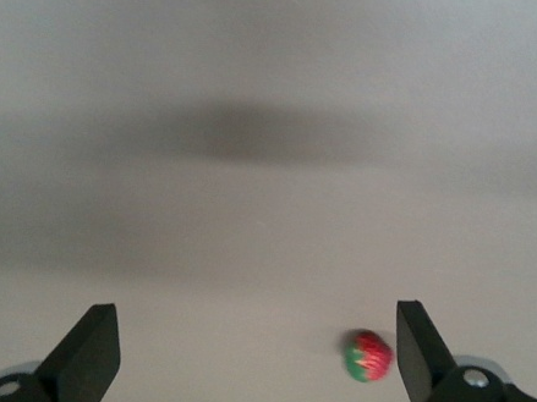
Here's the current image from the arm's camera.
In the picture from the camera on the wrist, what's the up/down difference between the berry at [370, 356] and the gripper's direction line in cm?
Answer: 11.6 down
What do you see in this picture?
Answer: Two black gripper fingers reach in from the bottom corners over a plain pale surface, with a small red and green strawberry-like object near the right one.
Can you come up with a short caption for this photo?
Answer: Toy strawberry near gripper fingers
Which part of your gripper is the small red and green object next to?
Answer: It is next to the gripper finger on the right.
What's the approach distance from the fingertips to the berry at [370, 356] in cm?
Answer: 15.9
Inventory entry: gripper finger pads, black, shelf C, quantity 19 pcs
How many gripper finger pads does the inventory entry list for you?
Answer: 19 pcs
